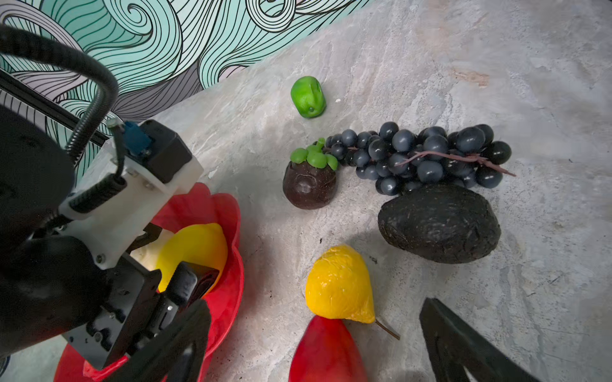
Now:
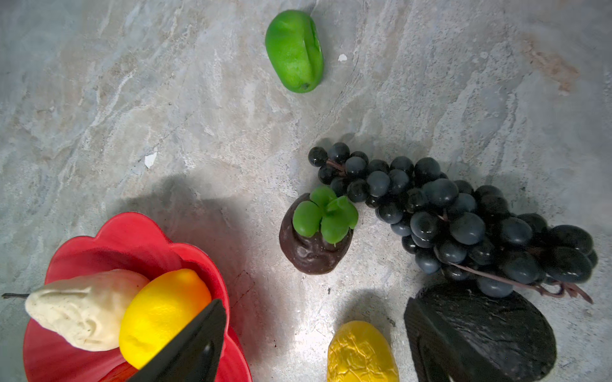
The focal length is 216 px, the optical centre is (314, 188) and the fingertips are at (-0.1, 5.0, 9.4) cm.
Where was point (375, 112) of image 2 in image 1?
[357, 121]
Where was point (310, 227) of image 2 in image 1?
[301, 156]
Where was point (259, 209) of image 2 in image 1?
[275, 190]
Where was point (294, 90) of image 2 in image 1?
[306, 116]
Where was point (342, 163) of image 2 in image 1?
[331, 146]
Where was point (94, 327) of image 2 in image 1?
[144, 255]
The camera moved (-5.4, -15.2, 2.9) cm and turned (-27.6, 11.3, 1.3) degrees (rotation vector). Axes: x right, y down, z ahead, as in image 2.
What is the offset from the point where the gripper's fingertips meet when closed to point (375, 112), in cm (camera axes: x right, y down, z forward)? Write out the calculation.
Match in image 1: (357, 121)
Lens distortion: small
With the camera's turn undone = (357, 121) rotated by (27.6, -11.3, -1.3) degrees = (317, -24)
Parallax in y = -24 − 112 = -136 px
Pixels from centre = -24 − 188 = -212 px
Depth = (focal length × move down − pixels from centre × move ahead) ÷ parallax = (216 × (-15.2) − (-212) × 2.9) ÷ (-136) = (-3283.2 − (-614.8)) ÷ (-136) = -2668.4 ÷ (-136) = 19.6 cm
Right of the camera ≈ 5.5 cm
Down from the camera ≈ -6.5 cm
From the fingertips = (right, down, depth) − fingertips = (5.5, -6.5, 19.6) − (-0.1, 5.0, 9.4) = (5.6, -11.5, 10.2) cm
Between the fingers? no
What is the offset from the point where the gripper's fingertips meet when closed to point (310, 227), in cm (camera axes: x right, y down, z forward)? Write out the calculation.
Match in image 1: (301, 156)
Lens distortion: small
With the camera's turn undone = (301, 156) rotated by (27.6, -11.3, -1.3) degrees = (246, 28)
Parallax in y = 28 − 227 = -199 px
Pixels from centre = 28 − 188 = -160 px
Depth = (focal length × move down − pixels from centre × move ahead) ÷ parallax = (216 × (-15.2) − (-160) × 2.9) ÷ (-199) = (-3283.2 − (-464)) ÷ (-199) = -2819.2 ÷ (-199) = 14.2 cm
Right of the camera ≈ -0.3 cm
Down from the camera ≈ 2.4 cm
From the fingertips = (right, down, depth) − fingertips = (-0.3, 2.4, 14.2) − (-0.1, 5.0, 9.4) = (-0.2, -2.6, 4.8) cm
Between the fingers? no
